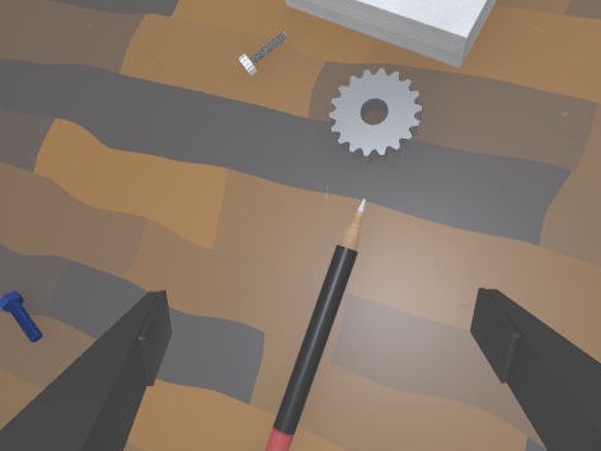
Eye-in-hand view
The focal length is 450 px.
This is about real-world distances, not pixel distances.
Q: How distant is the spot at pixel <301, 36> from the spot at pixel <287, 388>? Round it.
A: roughly 6 inches
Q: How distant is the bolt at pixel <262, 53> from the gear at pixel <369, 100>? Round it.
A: roughly 2 inches
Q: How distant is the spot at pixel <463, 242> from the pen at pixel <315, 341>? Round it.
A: roughly 3 inches
